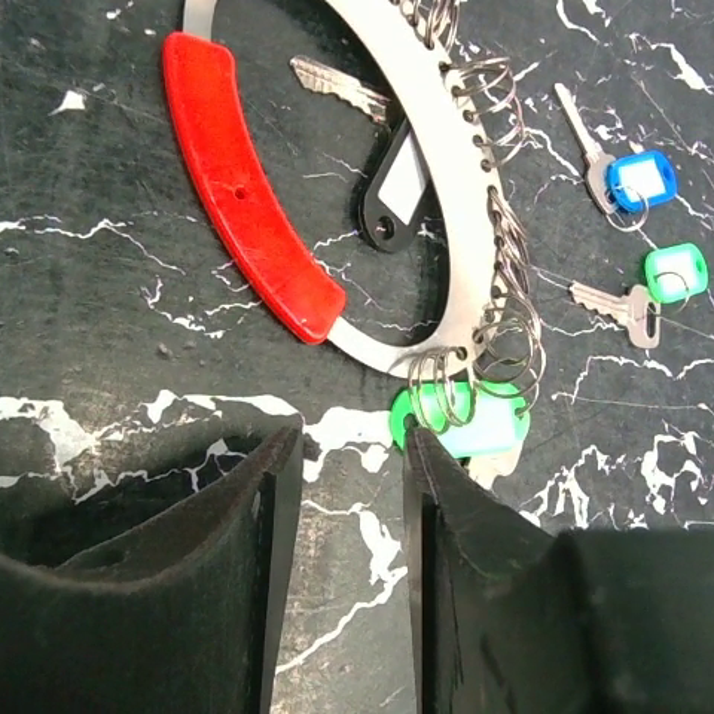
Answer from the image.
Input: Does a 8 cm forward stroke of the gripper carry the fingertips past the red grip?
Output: Yes
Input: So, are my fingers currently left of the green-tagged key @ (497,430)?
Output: Yes
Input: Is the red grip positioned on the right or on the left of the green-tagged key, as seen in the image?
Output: left
